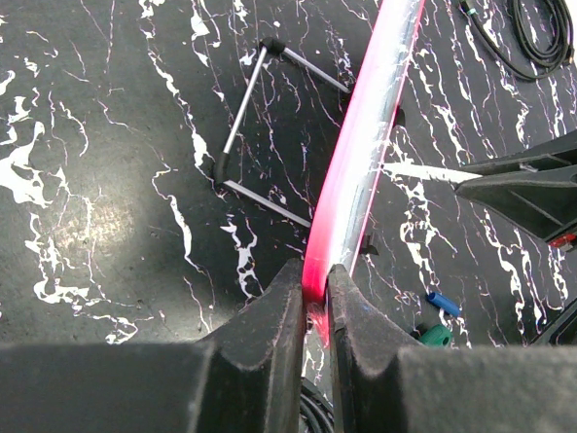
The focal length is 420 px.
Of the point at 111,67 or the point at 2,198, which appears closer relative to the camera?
the point at 2,198

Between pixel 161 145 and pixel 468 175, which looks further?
pixel 161 145

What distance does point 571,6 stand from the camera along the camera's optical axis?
2.336 ft

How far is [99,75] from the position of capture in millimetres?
322

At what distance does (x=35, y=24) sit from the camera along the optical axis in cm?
30.7

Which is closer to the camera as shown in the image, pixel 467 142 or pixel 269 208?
pixel 269 208

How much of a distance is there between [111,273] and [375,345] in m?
0.27

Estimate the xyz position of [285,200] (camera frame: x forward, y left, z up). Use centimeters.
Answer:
(38.0, 0.2, 1.4)

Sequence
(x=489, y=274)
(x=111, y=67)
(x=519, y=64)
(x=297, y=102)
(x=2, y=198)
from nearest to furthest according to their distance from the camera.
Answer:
(x=2, y=198) < (x=111, y=67) < (x=297, y=102) < (x=489, y=274) < (x=519, y=64)

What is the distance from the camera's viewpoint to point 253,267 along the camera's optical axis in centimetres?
35.6

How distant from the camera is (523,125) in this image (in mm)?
592

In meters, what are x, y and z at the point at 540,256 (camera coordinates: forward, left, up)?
(0.563, -0.355, -0.056)

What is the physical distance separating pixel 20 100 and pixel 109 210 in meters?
0.09

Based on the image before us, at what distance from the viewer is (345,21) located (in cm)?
45.1

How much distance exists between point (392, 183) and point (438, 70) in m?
0.18

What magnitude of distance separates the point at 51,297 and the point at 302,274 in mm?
231

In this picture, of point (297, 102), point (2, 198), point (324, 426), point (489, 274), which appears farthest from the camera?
point (489, 274)

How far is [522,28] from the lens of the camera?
618mm

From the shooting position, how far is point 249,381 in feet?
0.15

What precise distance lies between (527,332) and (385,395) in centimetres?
59.2

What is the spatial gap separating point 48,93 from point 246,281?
19.8cm

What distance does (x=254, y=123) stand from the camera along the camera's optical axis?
378 mm

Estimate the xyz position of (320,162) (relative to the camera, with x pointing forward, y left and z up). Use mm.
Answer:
(407, -32, 53)
